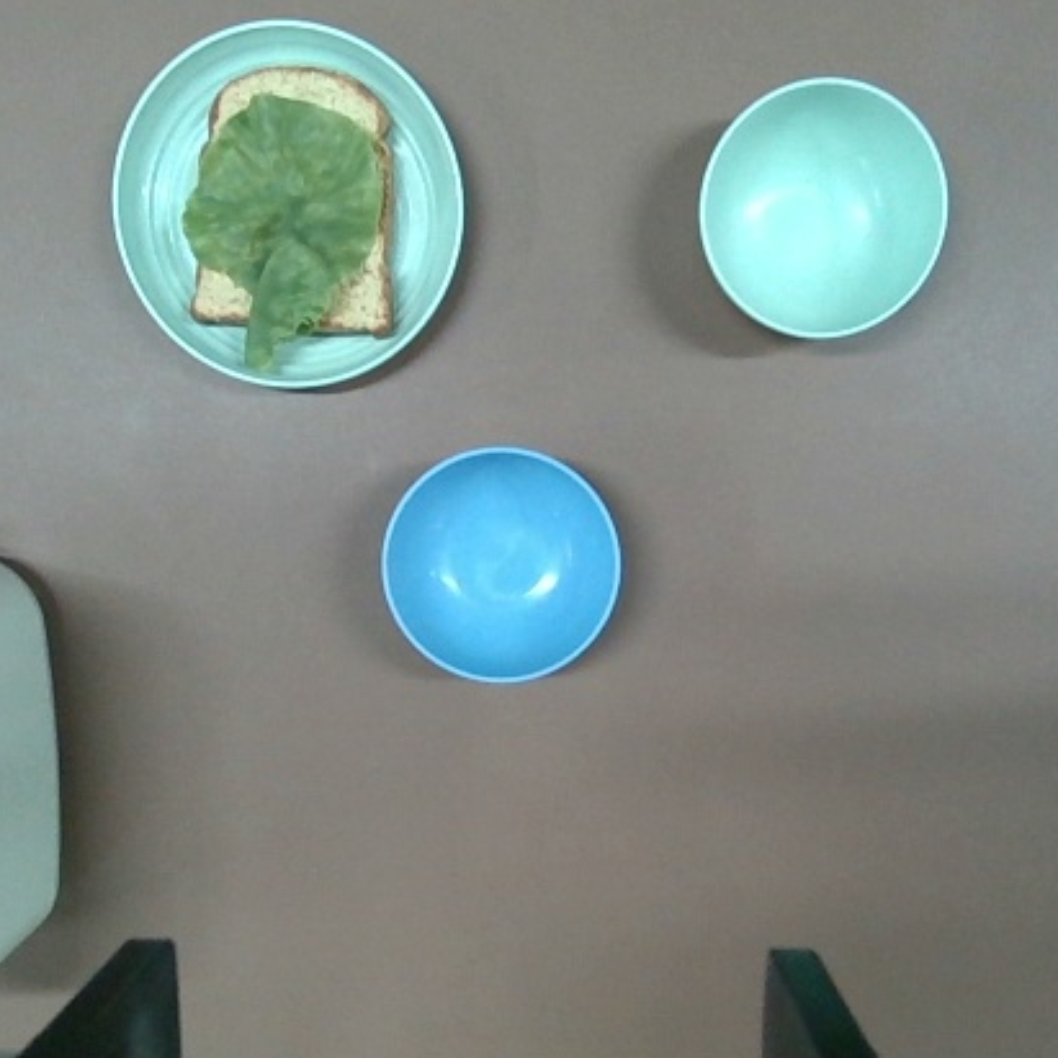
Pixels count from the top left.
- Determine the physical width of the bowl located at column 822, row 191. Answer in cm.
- 13.4 cm.
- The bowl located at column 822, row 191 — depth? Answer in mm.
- 574 mm.
